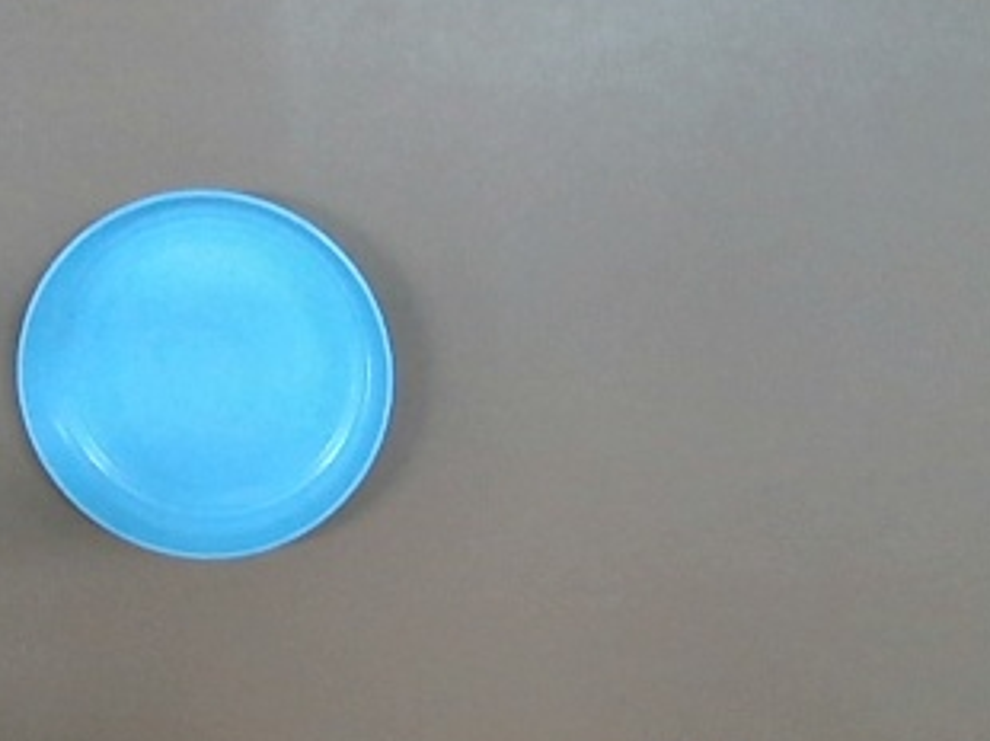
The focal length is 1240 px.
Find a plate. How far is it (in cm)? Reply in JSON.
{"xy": [205, 356], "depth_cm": 66.8}
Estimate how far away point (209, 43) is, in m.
0.65
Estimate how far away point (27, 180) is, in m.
0.66
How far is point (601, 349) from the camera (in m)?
0.67
